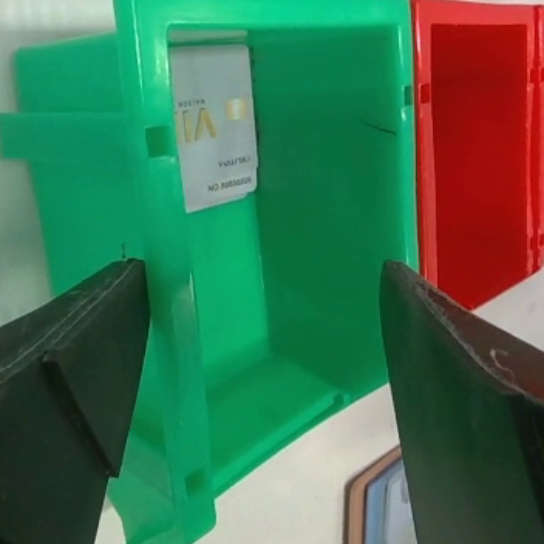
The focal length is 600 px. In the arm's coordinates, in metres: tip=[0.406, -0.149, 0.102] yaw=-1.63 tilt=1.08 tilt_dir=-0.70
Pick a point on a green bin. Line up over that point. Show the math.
Green bin: at (263, 278)
Going straight down, the gripper lands at: (71, 216)
Gap right in the picture ≈ 0.087 m
Gap up in the picture ≈ -0.036 m
Picture right, in the arm's axes = (cos(yaw), sin(yaw)) = (cos(-1.63), sin(-1.63)) = (-0.059, -0.998)
Picture up, in the arm's axes = (-sin(yaw), cos(yaw)) = (0.998, -0.059)
Move = gap right × picture right + gap up × picture up = 0.087 × (-0.059, -0.998) + (-0.036) × (0.998, -0.059) = (-0.041, -0.085) m
Goal = tip + move = (0.406, -0.149) + (-0.041, -0.085) = (0.365, -0.234) m
Length of the move = √((-0.041)² + (-0.085)²) = 0.094 m
Lined up to begin with (within 0.02 m)? 0.094 ≥ 0.02, so no
